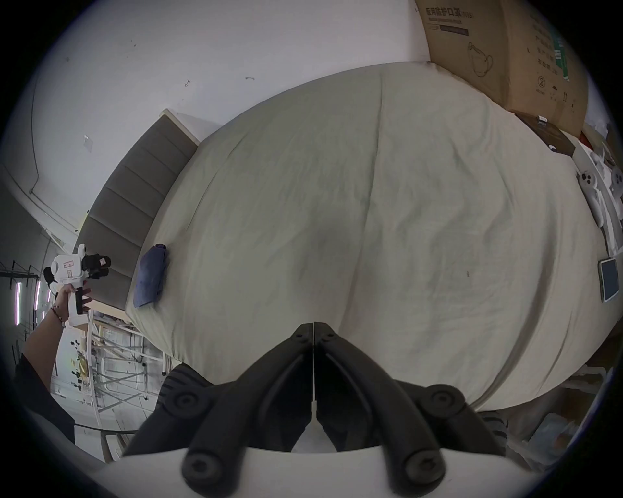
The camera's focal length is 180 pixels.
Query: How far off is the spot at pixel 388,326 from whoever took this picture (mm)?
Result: Its depth is about 174 mm.
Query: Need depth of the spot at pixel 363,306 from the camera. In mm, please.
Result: Roughly 194 mm.
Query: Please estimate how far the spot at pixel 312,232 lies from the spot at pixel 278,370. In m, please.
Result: roughly 0.210 m
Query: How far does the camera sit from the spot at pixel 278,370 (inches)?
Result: 2.5 in, roughly.
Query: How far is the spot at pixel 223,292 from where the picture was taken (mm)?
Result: The depth is 283 mm.
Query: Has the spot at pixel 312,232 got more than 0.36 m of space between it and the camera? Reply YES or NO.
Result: NO
